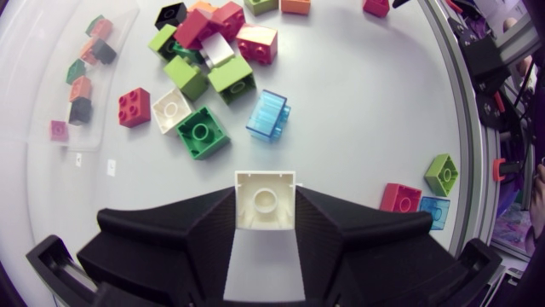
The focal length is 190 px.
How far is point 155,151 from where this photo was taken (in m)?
0.167

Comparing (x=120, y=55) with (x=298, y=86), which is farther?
(x=120, y=55)

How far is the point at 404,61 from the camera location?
0.167 metres

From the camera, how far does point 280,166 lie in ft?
0.520

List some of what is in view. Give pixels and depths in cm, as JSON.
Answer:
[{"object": "white brick", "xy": [265, 203], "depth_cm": 10.0}]

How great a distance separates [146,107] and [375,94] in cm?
22.8

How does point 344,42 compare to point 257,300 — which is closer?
point 257,300

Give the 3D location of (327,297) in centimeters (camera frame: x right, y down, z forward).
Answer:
(2.0, 5.1, 4.4)

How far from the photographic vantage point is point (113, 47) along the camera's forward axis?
175mm

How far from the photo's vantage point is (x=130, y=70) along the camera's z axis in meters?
0.187

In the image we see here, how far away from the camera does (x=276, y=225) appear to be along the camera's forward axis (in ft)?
0.320

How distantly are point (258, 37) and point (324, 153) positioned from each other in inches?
4.45

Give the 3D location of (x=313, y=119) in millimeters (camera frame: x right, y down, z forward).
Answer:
(43, -17, 163)

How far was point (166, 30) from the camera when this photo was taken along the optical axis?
0.509 feet

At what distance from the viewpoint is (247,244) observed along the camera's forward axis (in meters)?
0.149

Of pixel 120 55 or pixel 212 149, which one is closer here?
pixel 212 149

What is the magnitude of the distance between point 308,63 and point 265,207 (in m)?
0.138

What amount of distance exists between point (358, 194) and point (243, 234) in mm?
105
